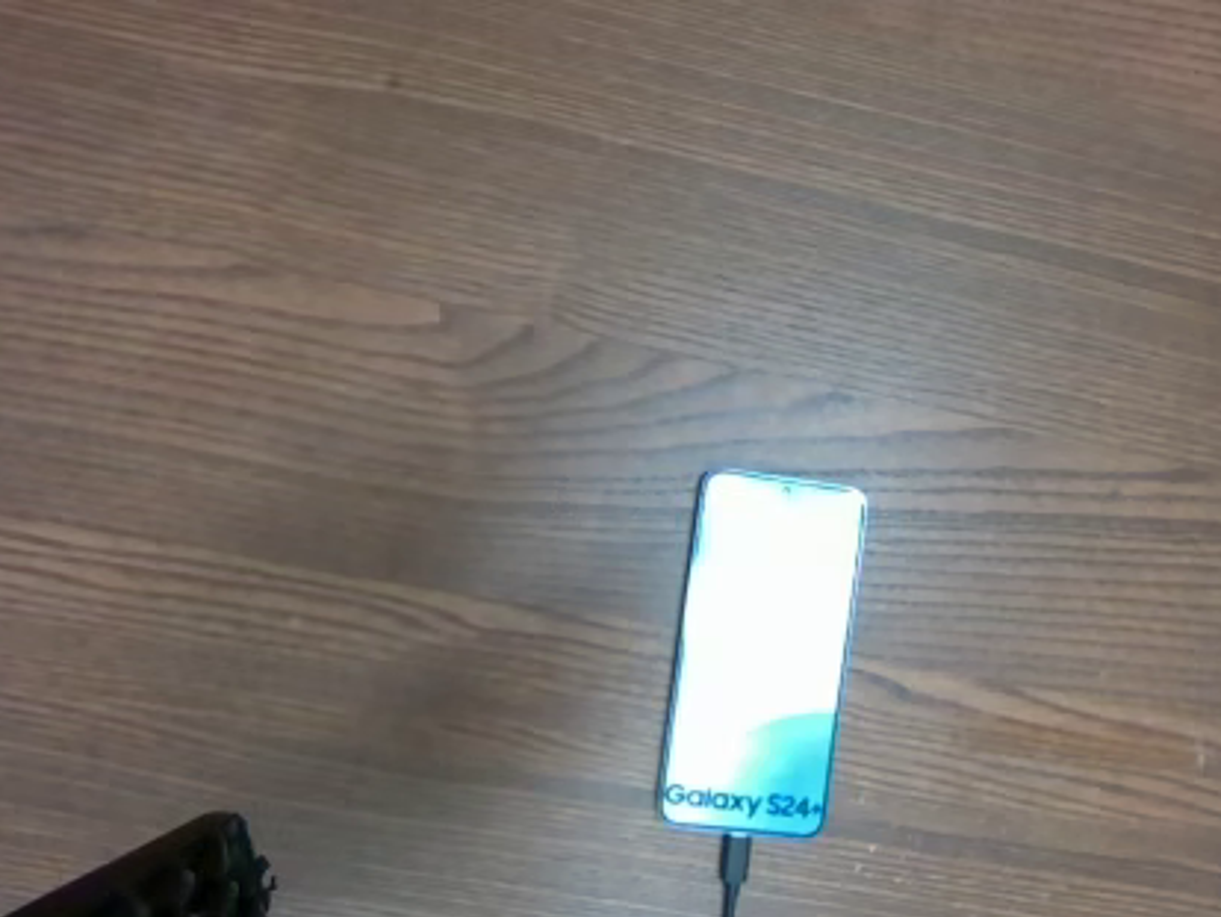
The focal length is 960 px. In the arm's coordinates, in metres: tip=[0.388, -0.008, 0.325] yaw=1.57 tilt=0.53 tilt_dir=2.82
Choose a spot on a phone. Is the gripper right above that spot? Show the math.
Phone: at (765, 638)
Going straight down, the gripper lands at: (586, 642)
Error right in the picture: about 0.078 m
Error up in the picture: about 0.002 m
Picture right, in the arm's axes = (cos(yaw), sin(yaw)) = (cos(1.57), sin(1.57)) = (0.001, 1.000)
Picture up, in the arm's axes = (-sin(yaw), cos(yaw)) = (-1.000, 0.001)
Move = error right * picture right + error up * picture up = 0.078 * (0.001, 1.000) + 0.002 * (-1.000, 0.001) = (-0.002, 0.078) m
Goal = tip + move = (0.388, -0.008) + (-0.002, 0.078) = (0.386, 0.070) m
Length of the move = sqrt((-0.002)^2 + 0.078^2) = 0.078 m
Lined up (within 0.02 m)? 0.078 >= 0.02, so no
